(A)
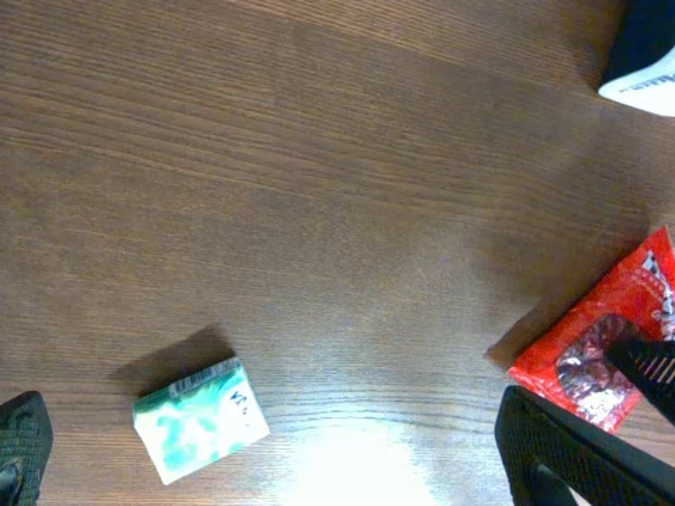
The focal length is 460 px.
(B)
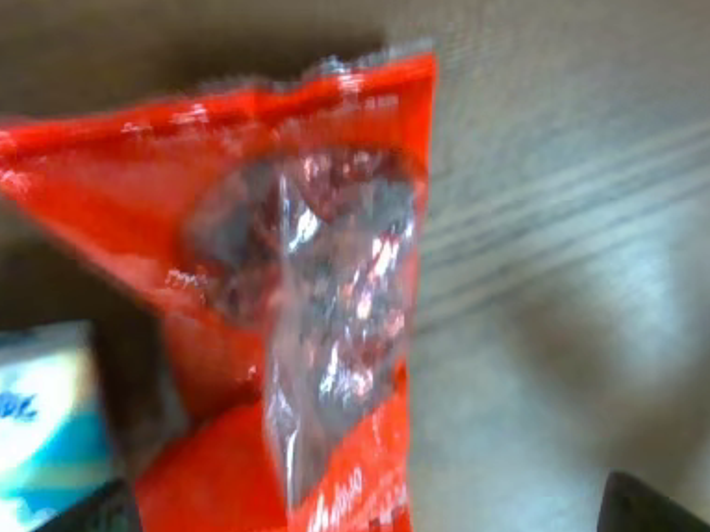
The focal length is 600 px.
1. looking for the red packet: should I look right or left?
left
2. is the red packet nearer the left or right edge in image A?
right
